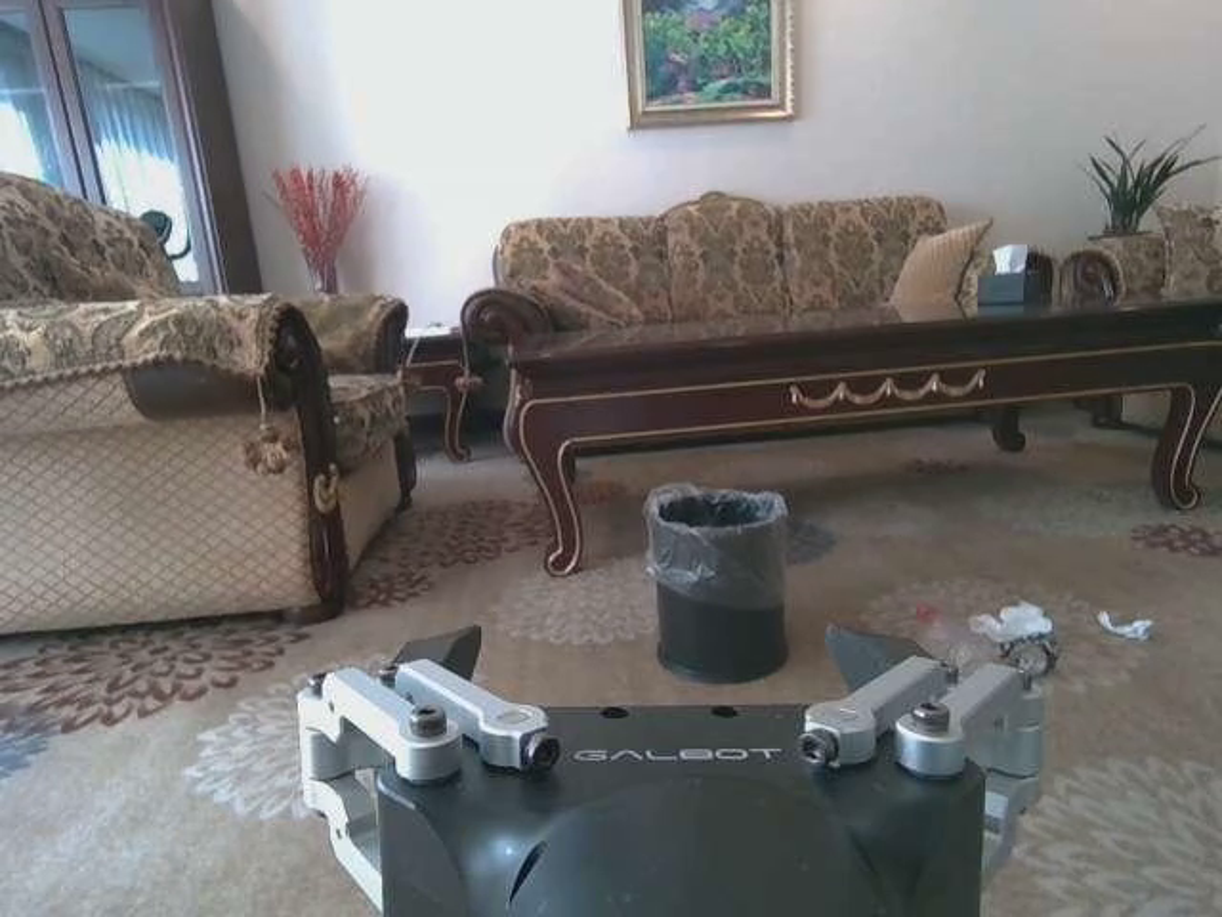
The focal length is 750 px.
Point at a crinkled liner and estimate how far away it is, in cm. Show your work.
Position in the image: (715, 539)
Edges: (649, 542), (784, 550)
Size in pixels = √((784 − 649)² + (550 − 542)²) = 135 px
Real size ≈ 21.6 cm
Distance from the camera = focal length × real size / size in pixels = 750 × 21.6 / 135 = 120.0 cm
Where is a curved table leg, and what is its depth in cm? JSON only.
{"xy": [1194, 405], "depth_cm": 177.0}
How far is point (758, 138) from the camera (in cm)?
356.9
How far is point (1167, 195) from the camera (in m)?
3.719
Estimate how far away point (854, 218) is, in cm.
338.0
